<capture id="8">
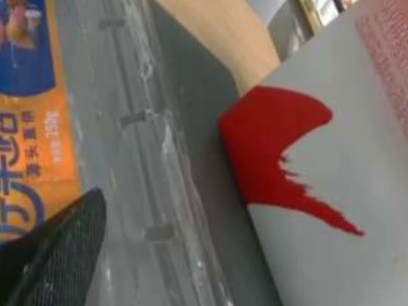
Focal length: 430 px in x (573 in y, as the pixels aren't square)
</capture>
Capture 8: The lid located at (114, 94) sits 281 millimeters from the camera.
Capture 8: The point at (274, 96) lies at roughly 366 millimeters from the camera.
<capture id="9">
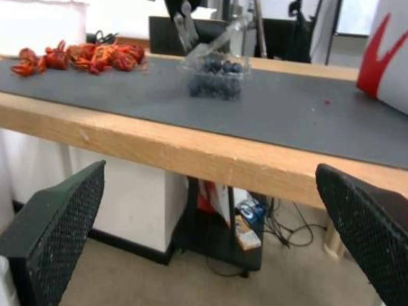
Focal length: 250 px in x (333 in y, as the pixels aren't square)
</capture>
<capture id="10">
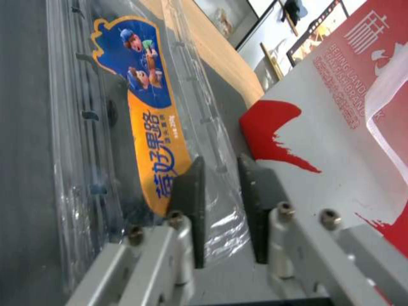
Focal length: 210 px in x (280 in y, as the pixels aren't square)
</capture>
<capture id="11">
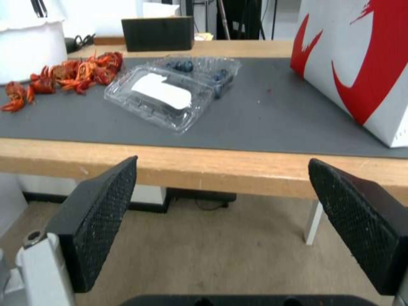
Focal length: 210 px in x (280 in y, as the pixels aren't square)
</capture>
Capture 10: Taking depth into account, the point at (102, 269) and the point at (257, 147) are 316 millimeters apart.
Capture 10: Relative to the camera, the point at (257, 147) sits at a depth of 357 millimeters.
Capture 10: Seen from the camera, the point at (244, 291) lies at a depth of 194 millimeters.
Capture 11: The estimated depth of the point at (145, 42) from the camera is 697 millimeters.
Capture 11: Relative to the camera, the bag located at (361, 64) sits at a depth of 290 millimeters.
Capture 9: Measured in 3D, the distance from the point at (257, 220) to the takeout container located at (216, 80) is 1121 millimeters.
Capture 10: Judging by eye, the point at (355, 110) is 264 millimeters from the camera.
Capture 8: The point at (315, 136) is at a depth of 336 millimeters.
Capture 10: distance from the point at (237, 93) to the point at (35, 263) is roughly 430 millimeters
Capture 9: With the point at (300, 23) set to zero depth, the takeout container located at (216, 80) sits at -1338 millimeters.
